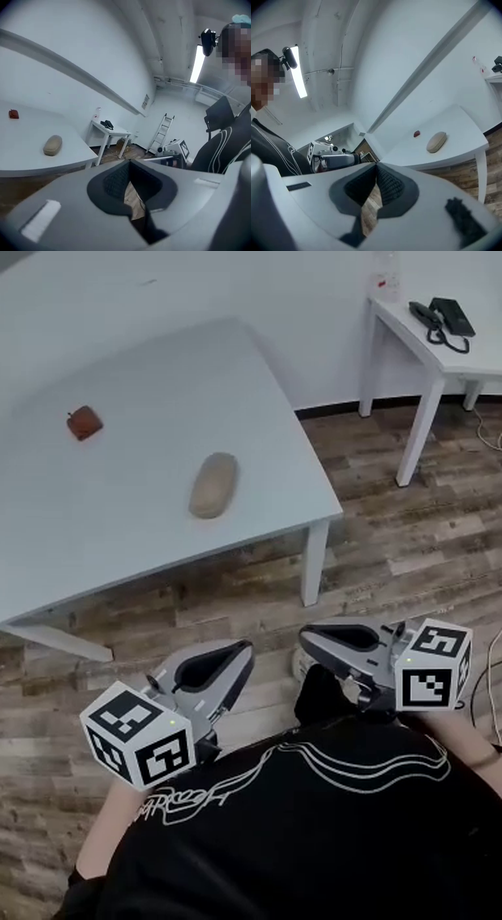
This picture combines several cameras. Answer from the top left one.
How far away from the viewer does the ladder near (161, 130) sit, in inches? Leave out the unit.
111.0

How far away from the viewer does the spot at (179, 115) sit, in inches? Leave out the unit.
99.4

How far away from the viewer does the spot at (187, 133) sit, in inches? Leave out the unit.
90.4

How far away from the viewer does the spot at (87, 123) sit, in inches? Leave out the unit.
53.9

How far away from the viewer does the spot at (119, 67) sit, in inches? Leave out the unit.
48.2

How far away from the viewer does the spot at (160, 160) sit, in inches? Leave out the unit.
6.6

